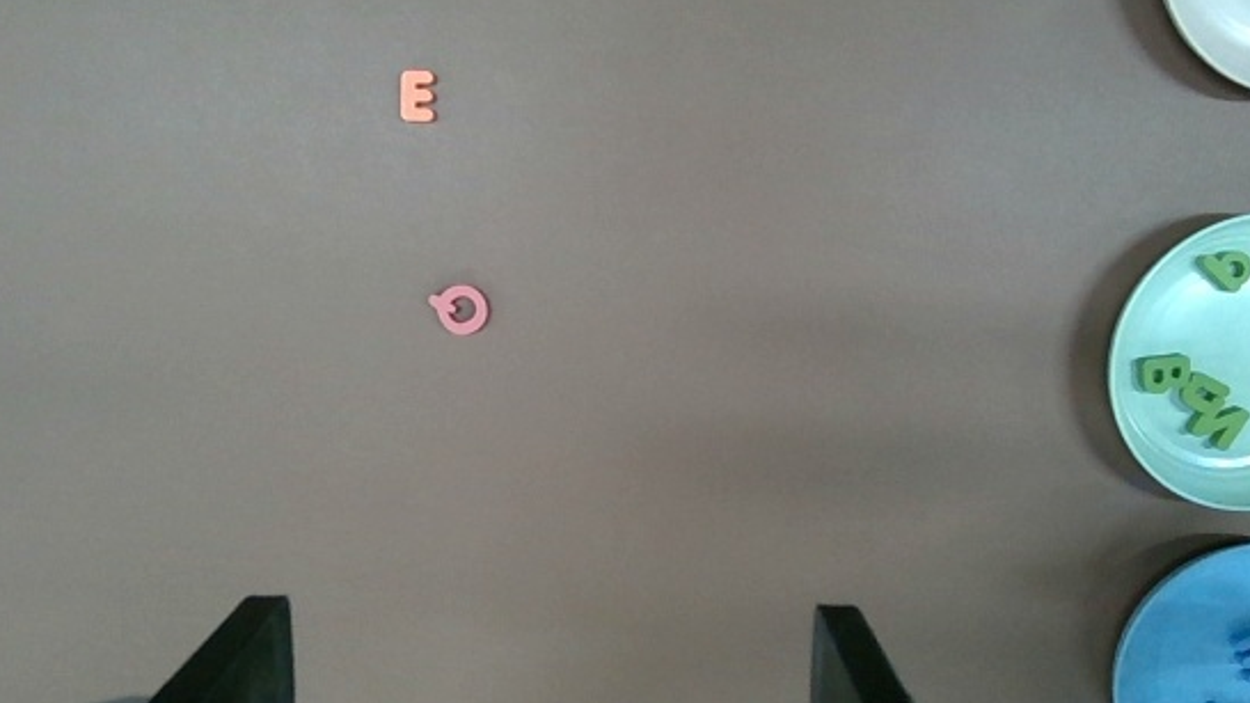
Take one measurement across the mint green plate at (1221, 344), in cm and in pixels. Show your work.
True size ≈ 19.0 cm
Opposite edges: (1221, 223), (1221, 507)
Size in the image = 507 − 223 = 284 px
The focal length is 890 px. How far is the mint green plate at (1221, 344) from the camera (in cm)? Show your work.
Depth = focal length × true size / size in the image = 890 × 19.0 / 284 = 59.5 cm
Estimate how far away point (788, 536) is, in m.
0.609
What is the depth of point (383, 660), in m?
0.619
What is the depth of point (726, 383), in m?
0.595
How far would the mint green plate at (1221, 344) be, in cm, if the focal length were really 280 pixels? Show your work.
Depth = focal length × true size / size in the image = 280 × 19.0 / 284 = 18.7 cm
